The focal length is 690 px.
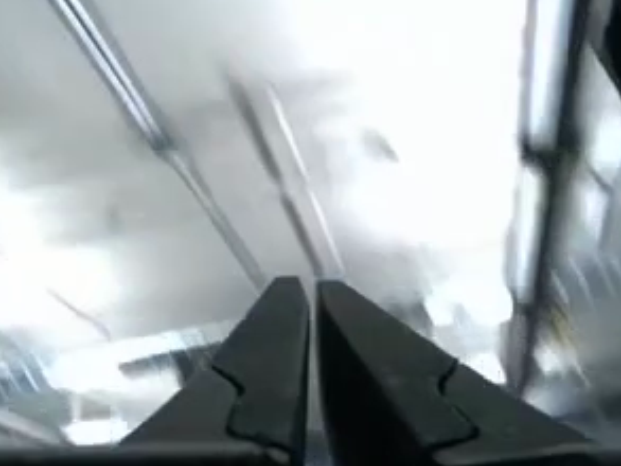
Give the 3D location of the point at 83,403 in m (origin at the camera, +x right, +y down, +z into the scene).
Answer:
(-1.757, 1.318, 5.229)

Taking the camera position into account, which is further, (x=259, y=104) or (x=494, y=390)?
(x=259, y=104)

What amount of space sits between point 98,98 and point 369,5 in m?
1.167

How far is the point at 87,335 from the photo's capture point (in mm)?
4431

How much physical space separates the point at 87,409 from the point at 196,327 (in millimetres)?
1433

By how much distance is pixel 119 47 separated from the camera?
254.9 cm

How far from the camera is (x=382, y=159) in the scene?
3.319 m

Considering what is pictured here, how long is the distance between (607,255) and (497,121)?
109.2 cm

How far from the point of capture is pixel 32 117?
9.306 feet

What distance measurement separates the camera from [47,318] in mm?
4265

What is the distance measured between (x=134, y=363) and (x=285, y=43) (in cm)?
279.4

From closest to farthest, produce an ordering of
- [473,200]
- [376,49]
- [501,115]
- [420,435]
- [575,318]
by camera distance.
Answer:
[420,435]
[376,49]
[501,115]
[473,200]
[575,318]

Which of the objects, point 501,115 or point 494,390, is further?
point 501,115

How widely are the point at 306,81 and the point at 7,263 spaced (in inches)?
83.89

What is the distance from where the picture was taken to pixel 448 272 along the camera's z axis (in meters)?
4.219

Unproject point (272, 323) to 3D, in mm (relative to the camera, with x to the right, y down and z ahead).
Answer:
(-5, 11, 88)

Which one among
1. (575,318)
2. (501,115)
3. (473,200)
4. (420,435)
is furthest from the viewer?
(575,318)

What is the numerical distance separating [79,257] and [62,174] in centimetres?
75.9

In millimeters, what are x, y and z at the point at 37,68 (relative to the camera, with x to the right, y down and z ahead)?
(-1083, -649, 2600)

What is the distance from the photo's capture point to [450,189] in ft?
11.739

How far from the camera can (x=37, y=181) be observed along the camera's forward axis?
10.492ft

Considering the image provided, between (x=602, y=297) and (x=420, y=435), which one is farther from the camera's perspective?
(x=602, y=297)

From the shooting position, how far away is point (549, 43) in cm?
174.1
